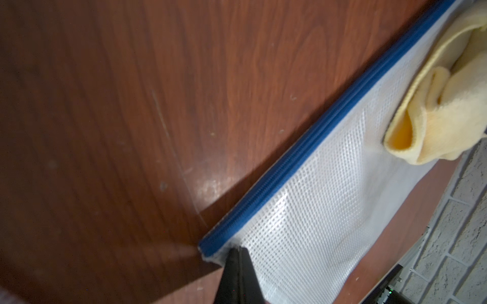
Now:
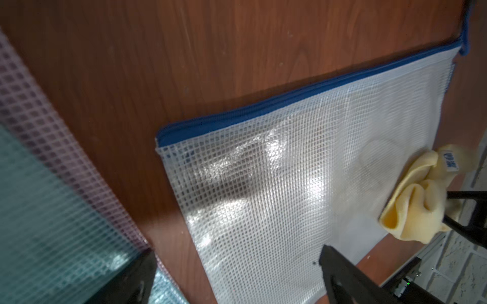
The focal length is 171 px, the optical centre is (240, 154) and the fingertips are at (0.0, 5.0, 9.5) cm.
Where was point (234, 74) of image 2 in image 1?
[225, 154]
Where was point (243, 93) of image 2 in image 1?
[236, 172]
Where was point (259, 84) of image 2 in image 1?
[256, 157]
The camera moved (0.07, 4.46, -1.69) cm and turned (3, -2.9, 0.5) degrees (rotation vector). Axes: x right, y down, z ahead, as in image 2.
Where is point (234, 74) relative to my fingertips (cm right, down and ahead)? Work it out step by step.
Same point in image 1: (225, 154)
Lens distortion: small
Without the rotation = (225, 154) rotated by (-3, 2.9, -0.5) degrees = (234, 163)
Parallax in y = 163 − 74 = 89 px
Pixels from centre = 163 − 154 = 9 px
Depth = (focal length × move down − pixels from centre × move ahead) / parallax = (171 × 4.46 − 9 × (-1.69)) / 89 = (762.66 − (-15.21)) / 89 = 777.87 / 89 = 8.7 cm
Right of the camera ≈ -0.3 cm
Down from the camera ≈ -3.9 cm
From the fingertips = (right, down, depth) − fingertips = (-0.3, -3.9, 8.7) − (0.0, 5.0, 9.5) = (-0.3, -8.9, -0.8) cm
Is that point where the fingertips would close? no
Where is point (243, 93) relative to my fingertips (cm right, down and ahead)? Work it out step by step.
Same point in image 1: (236, 172)
Lens distortion: small
Without the rotation = (236, 172) rotated by (-3, 2.9, -0.5) degrees = (245, 181)
Parallax in y = 181 − 93 = 88 px
Pixels from centre = 181 − 154 = 27 px
Depth = (focal length × move down − pixels from centre × move ahead) / parallax = (171 × 4.46 − 27 × (-1.69)) / 88 = (762.66 − (-45.63)) / 88 = 808.29 / 88 = 9.2 cm
Right of the camera ≈ 0.1 cm
Down from the camera ≈ -3.1 cm
From the fingertips = (right, down, depth) − fingertips = (0.1, -3.1, 9.2) − (0.0, 5.0, 9.5) = (0.1, -8.1, -0.3) cm
Is that point where the fingertips would close? no
